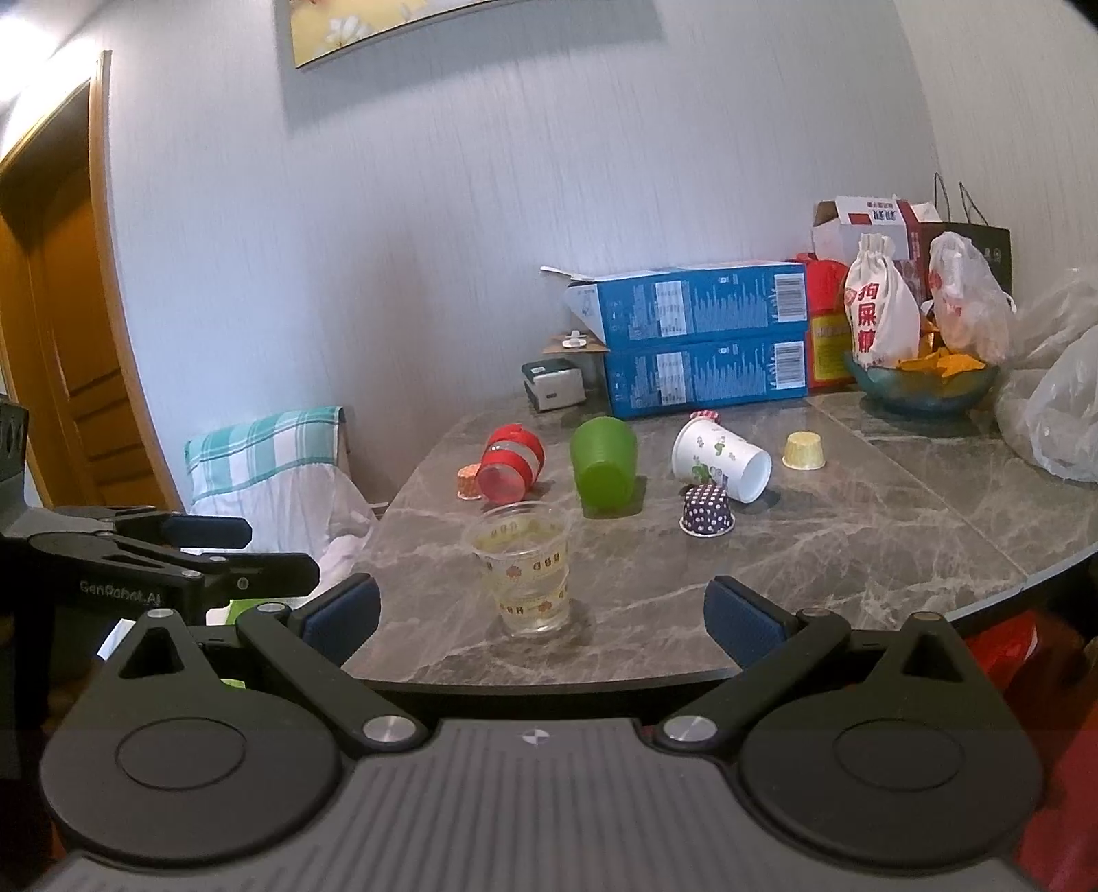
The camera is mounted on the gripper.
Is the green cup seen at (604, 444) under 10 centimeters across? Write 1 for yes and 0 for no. 1
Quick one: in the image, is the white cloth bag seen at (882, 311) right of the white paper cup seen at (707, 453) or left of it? right
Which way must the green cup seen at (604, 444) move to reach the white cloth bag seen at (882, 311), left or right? right
